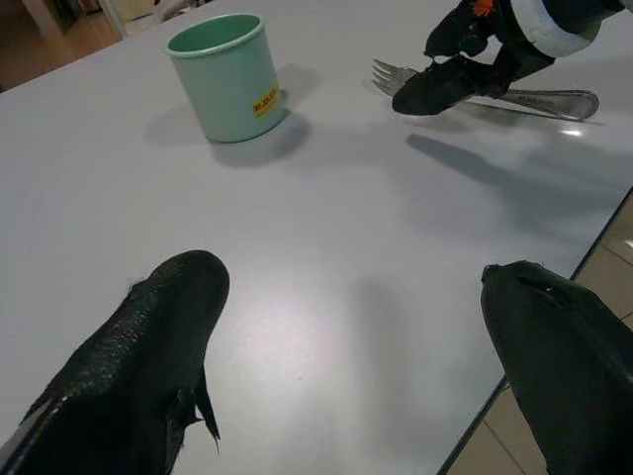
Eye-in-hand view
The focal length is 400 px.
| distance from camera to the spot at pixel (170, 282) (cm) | 8 |
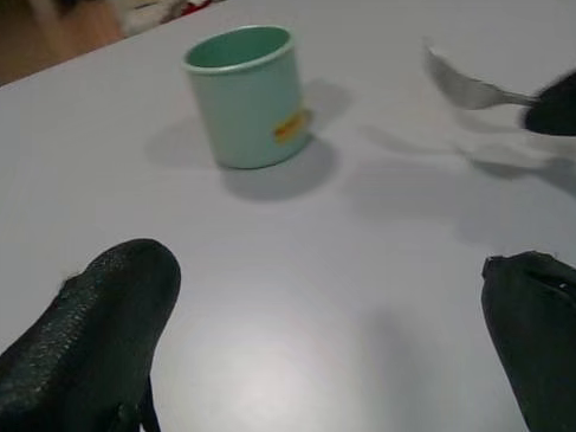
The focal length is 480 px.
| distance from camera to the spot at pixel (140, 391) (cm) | 8 |
